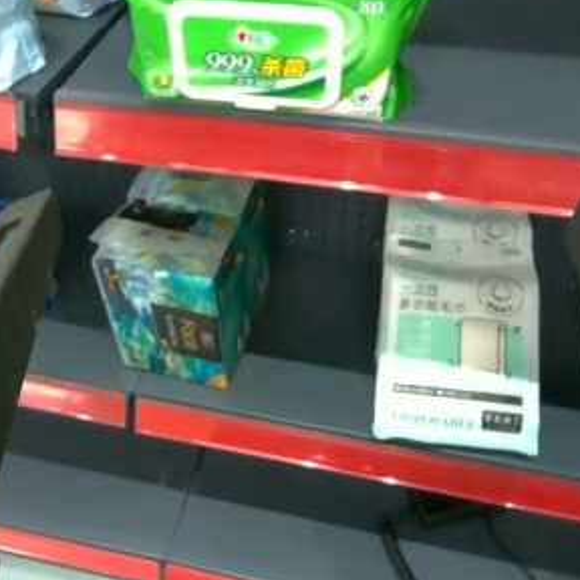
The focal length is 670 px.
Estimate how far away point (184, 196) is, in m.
0.716
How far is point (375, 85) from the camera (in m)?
0.441
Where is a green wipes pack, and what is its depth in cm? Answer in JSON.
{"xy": [268, 29], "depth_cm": 41.8}
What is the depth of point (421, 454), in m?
0.680
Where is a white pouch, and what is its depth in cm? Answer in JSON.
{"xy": [460, 323], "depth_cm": 70.8}
